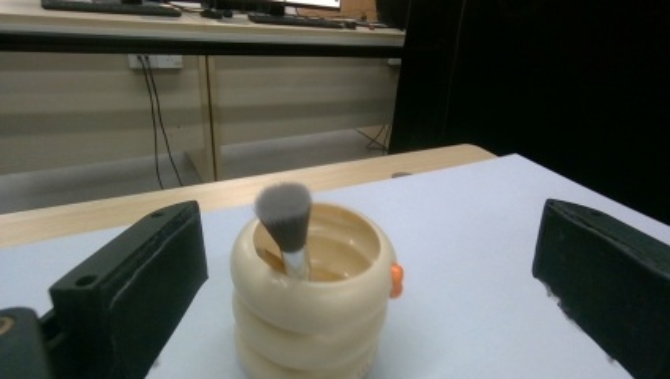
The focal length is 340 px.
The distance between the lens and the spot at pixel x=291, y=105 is 157.2 centimeters.
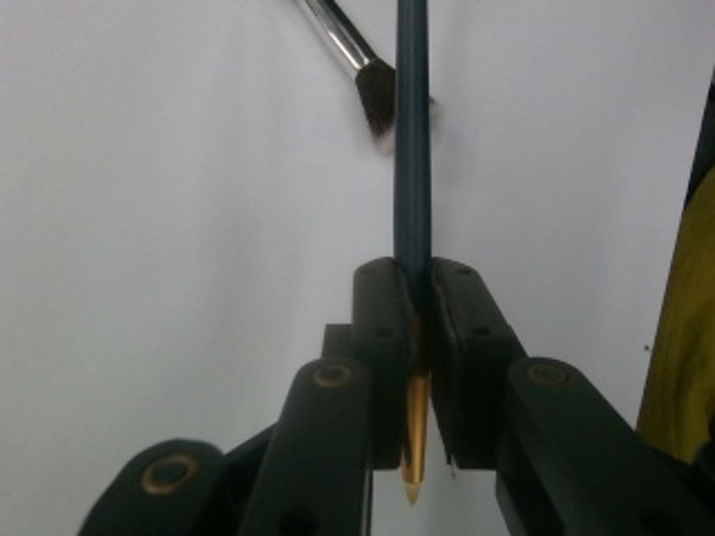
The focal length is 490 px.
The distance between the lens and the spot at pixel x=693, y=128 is 19.3 centimeters.
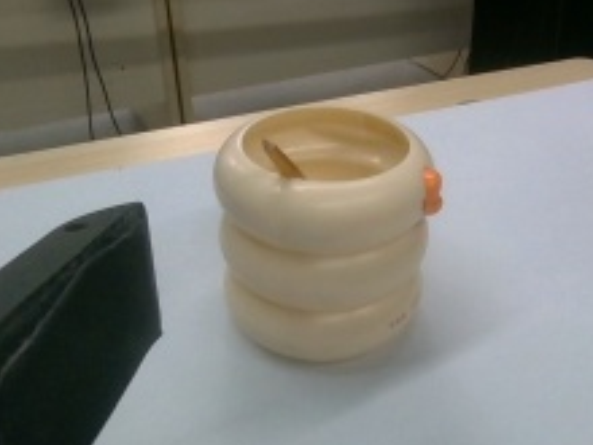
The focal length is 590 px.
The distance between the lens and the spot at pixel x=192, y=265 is 35.1 centimeters.
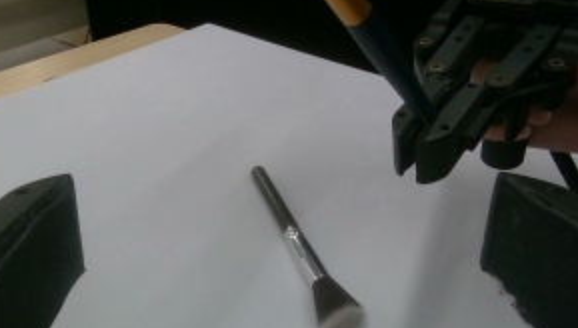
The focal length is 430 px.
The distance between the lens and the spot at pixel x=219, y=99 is 44.7 centimeters.
